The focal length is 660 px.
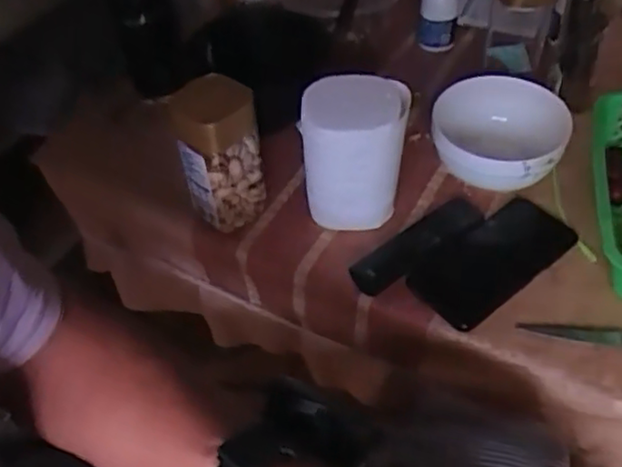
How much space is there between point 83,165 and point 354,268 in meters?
0.434

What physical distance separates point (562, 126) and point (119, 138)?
514 millimetres

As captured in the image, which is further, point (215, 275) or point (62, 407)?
point (215, 275)

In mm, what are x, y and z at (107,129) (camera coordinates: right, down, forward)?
(-257, -131, 836)

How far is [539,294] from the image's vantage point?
1.954 feet

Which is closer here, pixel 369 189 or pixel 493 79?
pixel 369 189

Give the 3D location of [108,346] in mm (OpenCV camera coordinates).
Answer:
(-118, 66, 386)

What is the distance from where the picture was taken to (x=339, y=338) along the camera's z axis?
0.666 meters

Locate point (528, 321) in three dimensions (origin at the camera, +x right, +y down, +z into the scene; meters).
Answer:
(0.189, 0.076, 0.576)

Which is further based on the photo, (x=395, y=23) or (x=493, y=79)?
(x=395, y=23)

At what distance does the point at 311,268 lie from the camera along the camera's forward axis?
62.3 cm

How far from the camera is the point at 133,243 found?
764 mm

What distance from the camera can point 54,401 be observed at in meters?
0.379

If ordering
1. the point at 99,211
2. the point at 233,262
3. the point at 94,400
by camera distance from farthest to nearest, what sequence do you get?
1. the point at 99,211
2. the point at 233,262
3. the point at 94,400

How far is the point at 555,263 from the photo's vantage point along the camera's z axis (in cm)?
61.3

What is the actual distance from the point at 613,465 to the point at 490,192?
27.8 cm

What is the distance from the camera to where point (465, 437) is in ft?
1.518

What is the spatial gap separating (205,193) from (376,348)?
0.224m

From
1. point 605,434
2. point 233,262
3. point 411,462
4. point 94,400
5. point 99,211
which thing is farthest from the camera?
point 99,211

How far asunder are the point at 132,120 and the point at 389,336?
0.419 meters

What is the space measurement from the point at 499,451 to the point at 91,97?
662 mm

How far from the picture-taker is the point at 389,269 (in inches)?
23.80

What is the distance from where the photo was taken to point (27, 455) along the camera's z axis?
1.493ft
